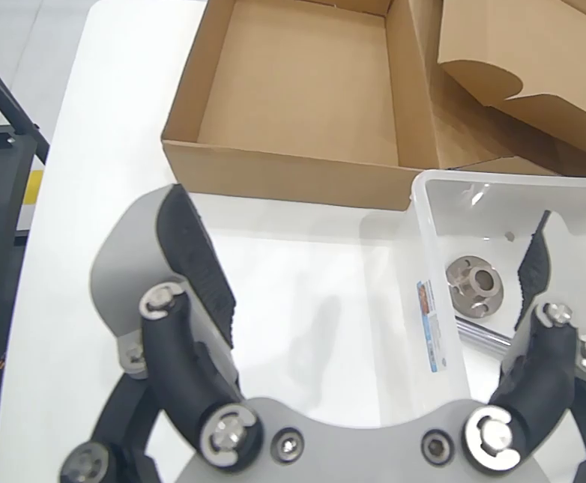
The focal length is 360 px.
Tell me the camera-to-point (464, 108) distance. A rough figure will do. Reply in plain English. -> I'd say 33 cm.
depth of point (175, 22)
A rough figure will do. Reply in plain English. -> Looks like 42 cm.
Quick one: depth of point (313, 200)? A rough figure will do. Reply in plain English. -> Maybe 33 cm.
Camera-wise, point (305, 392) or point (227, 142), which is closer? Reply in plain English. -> Point (305, 392) sits closer.
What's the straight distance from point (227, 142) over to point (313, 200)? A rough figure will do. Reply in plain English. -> Approximately 11 cm.
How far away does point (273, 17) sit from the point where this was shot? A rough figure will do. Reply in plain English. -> About 43 cm from the camera.
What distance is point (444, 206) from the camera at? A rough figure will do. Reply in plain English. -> It's 29 cm away.
